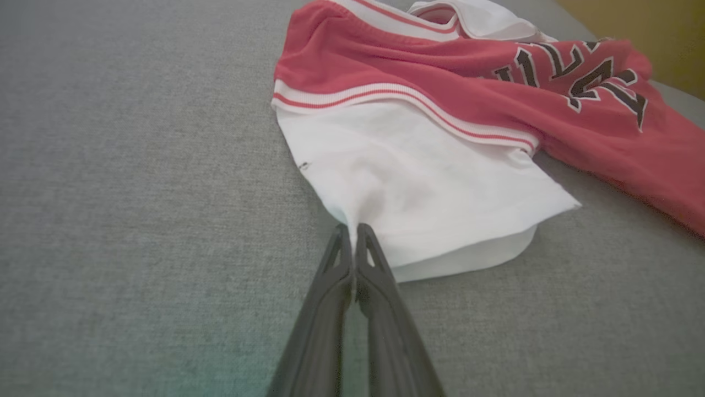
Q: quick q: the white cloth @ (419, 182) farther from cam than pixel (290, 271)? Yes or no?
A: Yes.
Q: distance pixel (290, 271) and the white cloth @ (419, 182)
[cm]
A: They're about 7.4 centimeters apart.
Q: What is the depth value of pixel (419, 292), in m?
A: Roughly 0.113 meters from the viewpoint.
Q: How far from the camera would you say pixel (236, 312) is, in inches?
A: Estimated at 3.8 inches.
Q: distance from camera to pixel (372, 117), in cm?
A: Approximately 14.8 centimeters.
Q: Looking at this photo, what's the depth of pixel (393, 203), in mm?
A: It's roughly 124 millimeters from the lens.
